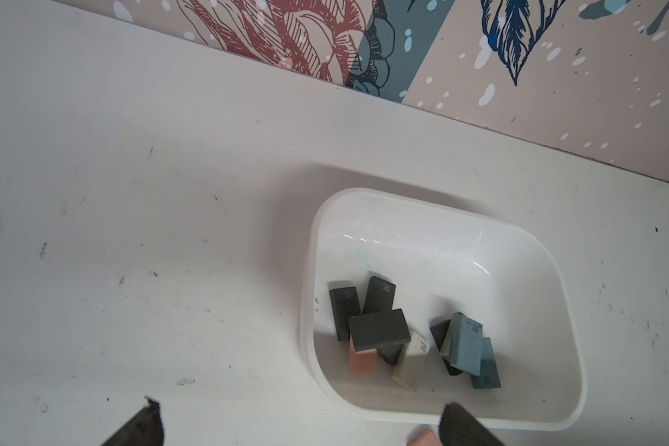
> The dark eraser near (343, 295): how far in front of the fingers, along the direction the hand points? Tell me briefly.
About 15.9cm, forward only.
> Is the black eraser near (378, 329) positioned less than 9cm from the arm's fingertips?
Nope.
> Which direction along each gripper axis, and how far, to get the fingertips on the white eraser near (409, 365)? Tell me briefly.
Shift 10.0cm right, 11.2cm down and 12.6cm forward.
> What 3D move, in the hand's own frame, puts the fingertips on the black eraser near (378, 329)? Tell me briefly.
The gripper should go 6.5cm right, 6.8cm down and 11.9cm forward.
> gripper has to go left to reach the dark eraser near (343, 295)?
Nope.
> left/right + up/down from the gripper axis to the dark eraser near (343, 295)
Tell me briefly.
Go 4.3cm right and 6.5cm down.
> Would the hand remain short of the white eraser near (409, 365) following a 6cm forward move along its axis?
Yep.
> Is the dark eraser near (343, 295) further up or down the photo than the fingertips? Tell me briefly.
In the photo, the dark eraser near (343, 295) appears further up.
